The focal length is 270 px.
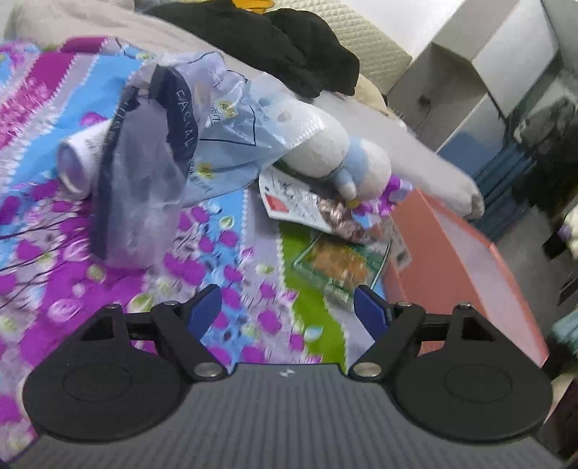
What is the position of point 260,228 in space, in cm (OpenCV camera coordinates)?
(-3.1, 0.3, 30.3)

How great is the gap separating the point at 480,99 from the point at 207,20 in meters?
1.979

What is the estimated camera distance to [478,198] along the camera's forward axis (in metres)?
1.013

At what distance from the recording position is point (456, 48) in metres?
1.320

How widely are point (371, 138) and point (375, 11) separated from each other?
5.031 feet

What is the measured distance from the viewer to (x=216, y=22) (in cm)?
47.7

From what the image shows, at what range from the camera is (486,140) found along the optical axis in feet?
5.832

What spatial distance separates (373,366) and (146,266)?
17.2 centimetres

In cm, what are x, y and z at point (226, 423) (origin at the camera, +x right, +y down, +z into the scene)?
(-1.2, 3.9, 4.2)

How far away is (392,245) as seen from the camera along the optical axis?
362 millimetres

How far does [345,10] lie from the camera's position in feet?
4.366

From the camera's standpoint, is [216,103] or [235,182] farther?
[235,182]

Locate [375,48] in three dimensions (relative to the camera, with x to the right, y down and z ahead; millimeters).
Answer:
(615, -1263, 1550)

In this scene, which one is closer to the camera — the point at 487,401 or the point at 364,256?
the point at 487,401

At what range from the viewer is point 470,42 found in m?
1.207

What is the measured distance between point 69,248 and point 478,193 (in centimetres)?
135.7

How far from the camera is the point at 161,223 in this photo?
175mm

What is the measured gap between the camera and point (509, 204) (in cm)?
179.3

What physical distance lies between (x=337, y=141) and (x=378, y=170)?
0.295ft

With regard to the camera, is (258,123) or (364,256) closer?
(258,123)

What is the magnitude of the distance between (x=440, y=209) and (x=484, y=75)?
1779 millimetres

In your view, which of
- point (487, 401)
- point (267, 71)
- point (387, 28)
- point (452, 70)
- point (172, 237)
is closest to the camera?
point (487, 401)

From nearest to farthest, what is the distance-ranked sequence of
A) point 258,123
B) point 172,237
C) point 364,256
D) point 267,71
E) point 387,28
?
point 172,237 < point 258,123 < point 364,256 < point 267,71 < point 387,28
